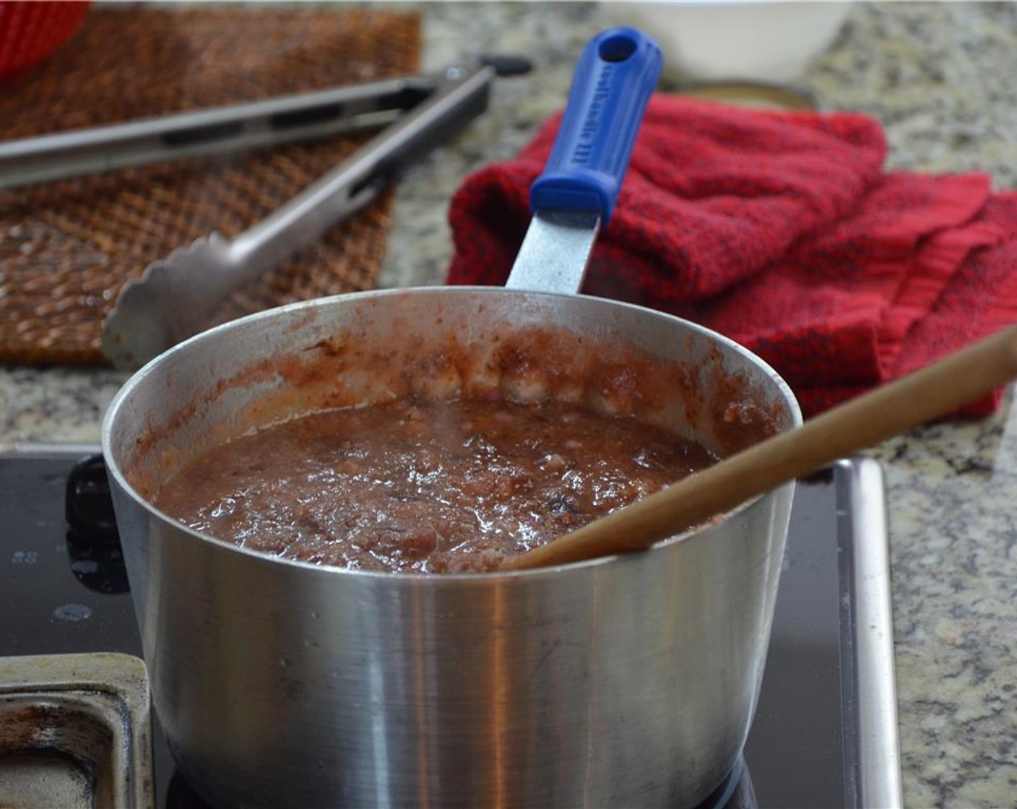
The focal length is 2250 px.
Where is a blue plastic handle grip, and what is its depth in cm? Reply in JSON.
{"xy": [599, 124], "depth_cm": 86.0}
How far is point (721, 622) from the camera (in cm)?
62.3
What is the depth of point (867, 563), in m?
0.778
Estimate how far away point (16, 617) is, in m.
0.755
